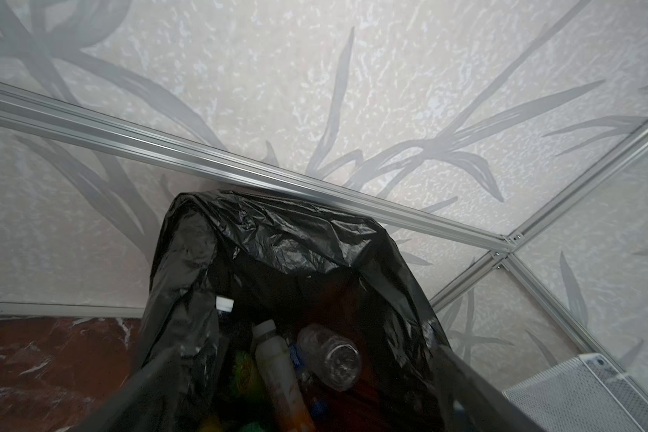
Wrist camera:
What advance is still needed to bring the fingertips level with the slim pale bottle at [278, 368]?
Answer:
Approx. 17.5cm.
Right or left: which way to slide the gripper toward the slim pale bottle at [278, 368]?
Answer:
Left.
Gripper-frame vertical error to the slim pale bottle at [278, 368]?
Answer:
Down by 25.8cm.
